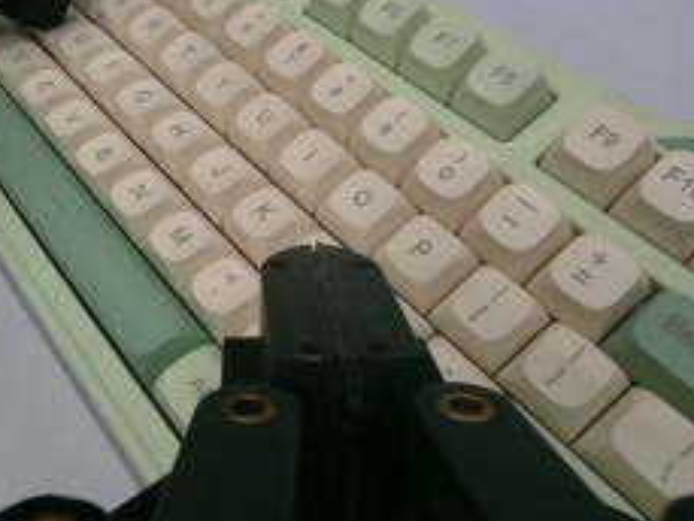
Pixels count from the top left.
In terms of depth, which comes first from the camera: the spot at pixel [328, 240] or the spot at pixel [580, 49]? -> spot at pixel [328, 240]
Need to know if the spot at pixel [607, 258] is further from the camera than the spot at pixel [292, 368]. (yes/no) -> Yes.
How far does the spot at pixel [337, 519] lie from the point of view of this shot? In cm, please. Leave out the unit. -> 7.7
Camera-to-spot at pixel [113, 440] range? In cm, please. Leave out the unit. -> 15.6
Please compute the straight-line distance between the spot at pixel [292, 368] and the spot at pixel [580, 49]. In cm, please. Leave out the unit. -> 18.1
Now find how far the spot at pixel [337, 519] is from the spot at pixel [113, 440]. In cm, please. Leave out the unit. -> 9.9
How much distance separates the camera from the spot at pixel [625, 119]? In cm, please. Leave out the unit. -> 15.0
